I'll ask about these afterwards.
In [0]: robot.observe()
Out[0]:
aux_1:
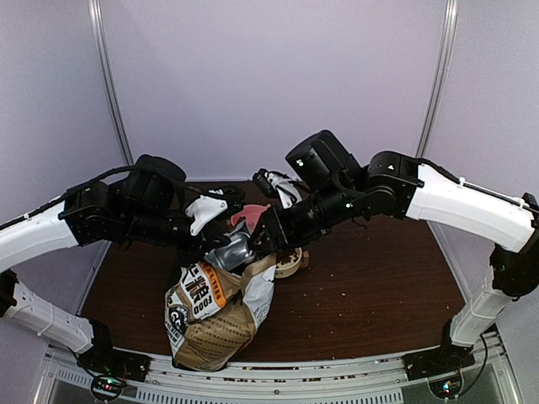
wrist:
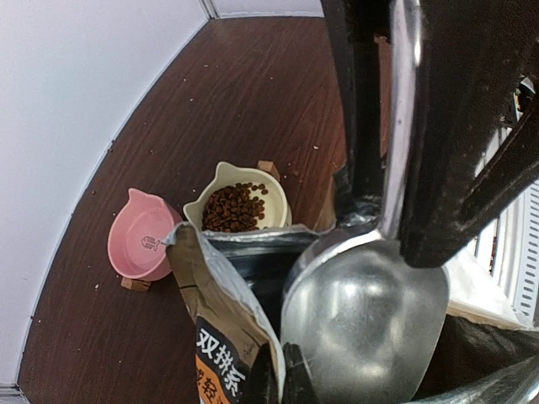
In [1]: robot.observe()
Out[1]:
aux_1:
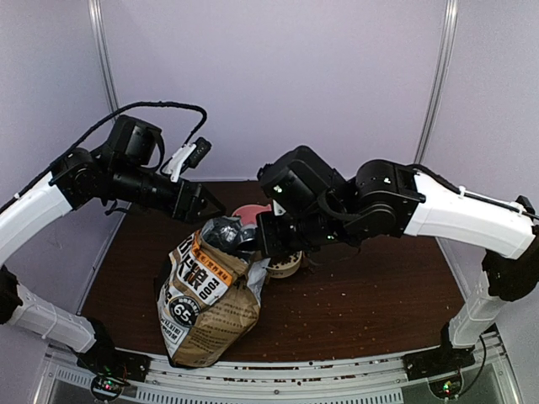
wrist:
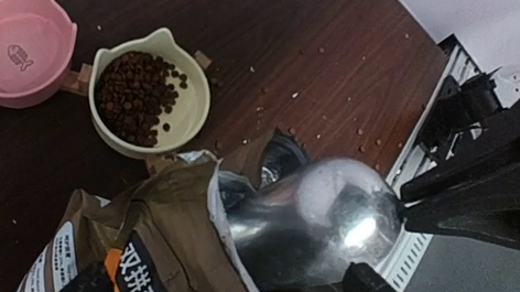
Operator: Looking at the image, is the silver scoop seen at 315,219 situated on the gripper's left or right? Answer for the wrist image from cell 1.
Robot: Hmm, right.
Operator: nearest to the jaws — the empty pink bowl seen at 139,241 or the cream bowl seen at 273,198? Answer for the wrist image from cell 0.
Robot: Pretty sure it's the cream bowl.
